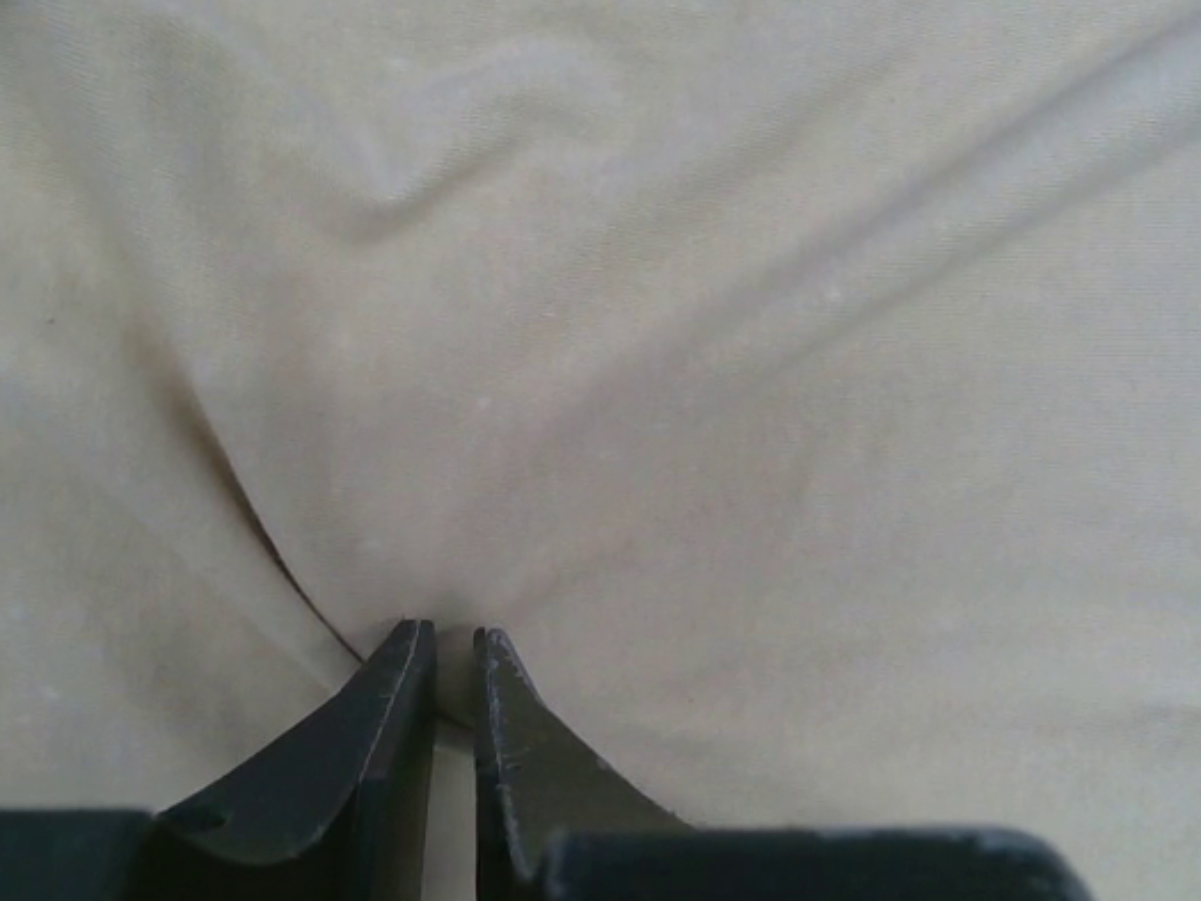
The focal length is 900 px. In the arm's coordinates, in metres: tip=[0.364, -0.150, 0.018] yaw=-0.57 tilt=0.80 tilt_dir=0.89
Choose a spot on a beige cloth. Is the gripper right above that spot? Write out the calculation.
Beige cloth: pixel (712, 319)
Where the gripper would land: (449, 637)
Error right in the image ≈ 0.046 m
Error up in the image ≈ 0.056 m
Image right, in the arm's axes = (cos(yaw), sin(yaw)) = (cos(-0.57), sin(-0.57)) = (0.842, -0.540)
Image up, in the arm's axes = (-sin(yaw), cos(yaw)) = (0.540, 0.842)
Move = error right × image right + error up × image up = 0.046 × (0.842, -0.540) + 0.056 × (0.540, 0.842) = (0.069, 0.022) m
New position = tip + move = (0.364, -0.150) + (0.069, 0.022) = (0.433, -0.128) m
Length of the move = √(0.069² + 0.022²) = 0.072 m
Lined up (within 0.02 m)? 0.072 ≥ 0.02, so no
